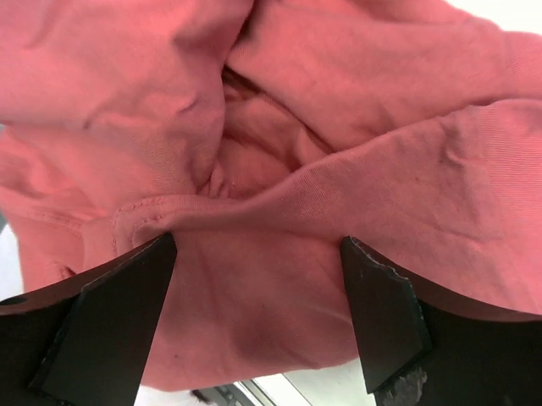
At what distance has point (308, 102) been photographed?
4.95 inches

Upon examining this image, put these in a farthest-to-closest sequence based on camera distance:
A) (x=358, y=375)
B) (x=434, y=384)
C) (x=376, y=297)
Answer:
1. (x=358, y=375)
2. (x=376, y=297)
3. (x=434, y=384)

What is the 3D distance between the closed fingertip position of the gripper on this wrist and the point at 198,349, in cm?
5.5

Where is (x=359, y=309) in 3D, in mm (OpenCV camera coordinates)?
(33, 39, 125)

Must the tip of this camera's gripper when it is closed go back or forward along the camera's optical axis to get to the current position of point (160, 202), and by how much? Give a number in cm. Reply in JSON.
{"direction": "back", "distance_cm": 2.1}

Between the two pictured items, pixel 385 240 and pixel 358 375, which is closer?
pixel 385 240

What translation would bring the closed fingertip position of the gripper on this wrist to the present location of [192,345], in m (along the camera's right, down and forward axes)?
(-0.029, 0.046, 0.001)

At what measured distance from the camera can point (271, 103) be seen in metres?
0.14

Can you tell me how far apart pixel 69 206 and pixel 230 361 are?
0.11m

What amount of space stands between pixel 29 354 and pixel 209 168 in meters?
0.09

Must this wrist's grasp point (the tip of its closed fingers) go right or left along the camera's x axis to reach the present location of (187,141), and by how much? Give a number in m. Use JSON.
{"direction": "left", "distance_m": 0.025}

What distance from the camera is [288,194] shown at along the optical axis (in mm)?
123

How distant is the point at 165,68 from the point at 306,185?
2.48 inches

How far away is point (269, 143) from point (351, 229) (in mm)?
49

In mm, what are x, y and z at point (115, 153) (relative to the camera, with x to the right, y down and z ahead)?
(-62, -22, 132)

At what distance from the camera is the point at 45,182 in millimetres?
175

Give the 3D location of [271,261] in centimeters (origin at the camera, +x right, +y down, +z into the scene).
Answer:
(0.0, 2.2, 13.7)

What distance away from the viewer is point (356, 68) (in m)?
0.12

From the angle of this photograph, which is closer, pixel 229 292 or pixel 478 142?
pixel 478 142

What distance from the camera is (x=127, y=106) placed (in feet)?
0.39

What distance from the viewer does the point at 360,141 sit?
12.7 centimetres

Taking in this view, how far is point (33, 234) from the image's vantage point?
176 mm

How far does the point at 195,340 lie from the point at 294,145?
3.83 inches

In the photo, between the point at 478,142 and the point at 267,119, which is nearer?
the point at 478,142

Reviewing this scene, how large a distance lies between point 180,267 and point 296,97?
3.33 inches

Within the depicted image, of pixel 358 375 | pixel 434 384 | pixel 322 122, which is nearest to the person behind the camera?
pixel 434 384

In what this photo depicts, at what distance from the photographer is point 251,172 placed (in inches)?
5.64
